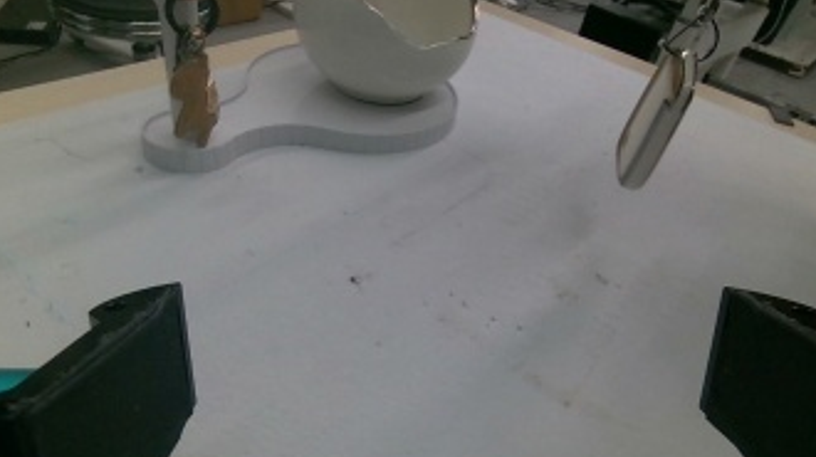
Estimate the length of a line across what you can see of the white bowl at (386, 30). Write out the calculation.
True span ≈ 12.0 cm
Opposite edges: (302, 41), (473, 41)
Apparent span = 473 - 302 = 171 px
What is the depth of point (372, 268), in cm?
29.3
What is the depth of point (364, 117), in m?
0.389
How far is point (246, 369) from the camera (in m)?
0.233
